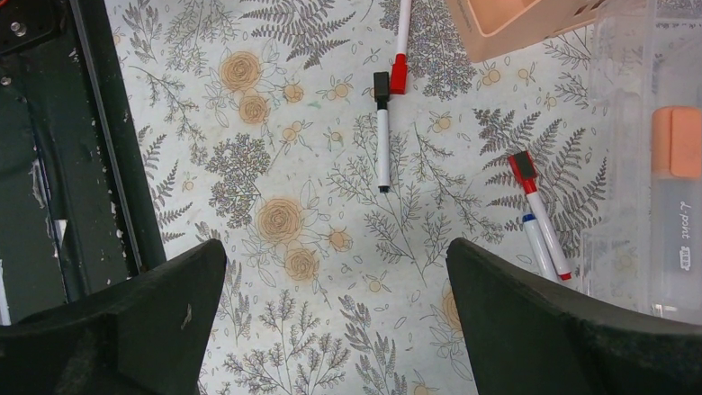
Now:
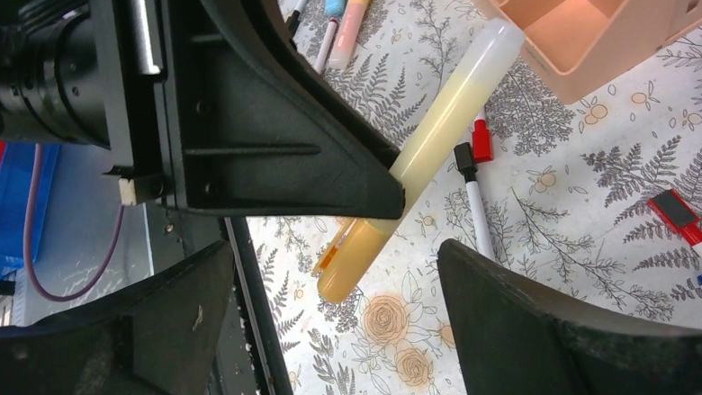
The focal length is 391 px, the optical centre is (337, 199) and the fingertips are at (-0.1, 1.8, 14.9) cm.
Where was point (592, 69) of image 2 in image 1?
[502, 39]
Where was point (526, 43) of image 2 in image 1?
out of view
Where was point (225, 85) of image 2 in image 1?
out of view
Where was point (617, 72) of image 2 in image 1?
[515, 47]
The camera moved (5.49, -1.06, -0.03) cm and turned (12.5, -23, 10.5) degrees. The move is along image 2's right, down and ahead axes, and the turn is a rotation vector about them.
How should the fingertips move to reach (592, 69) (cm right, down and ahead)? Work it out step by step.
Same point in image 1: (502, 39)
Lens distortion: small
With the camera's turn undone = (502, 39) rotated by (-12.5, 23, -10.5) degrees = (676, 54)
Shift in x = 676 - 592 = 84 px
Pixels from centre = 676 - 337 = 339 px
Depth = (focal length * move right - pixels from centre * move ahead) / shift = (391 * 5.49 - 339 * (-0.03)) / 84 = (2146.59 - (-10.17)) / 84 = 2156.76 / 84 = 25.7 cm
Right of the camera ~ 17.0 cm
Down from the camera ~ -8.7 cm
From the fingertips = (right, down, depth) - fingertips = (17.0, -8.7, 25.7) - (-0.1, 1.8, 14.9) = (17.1, -10.5, 10.8) cm
Between the fingers? no
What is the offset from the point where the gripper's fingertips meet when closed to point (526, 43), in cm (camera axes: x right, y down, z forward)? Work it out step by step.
Same point in image 1: out of view, so can't triangulate
Depth ~ 28.5 cm
Right of the camera ~ 13.9 cm
Down from the camera ~ -11.5 cm
From the fingertips = (right, down, depth) - fingertips = (13.9, -11.5, 28.5) - (-0.1, 1.8, 14.9) = (14.0, -13.3, 13.6) cm
Between the fingers? no
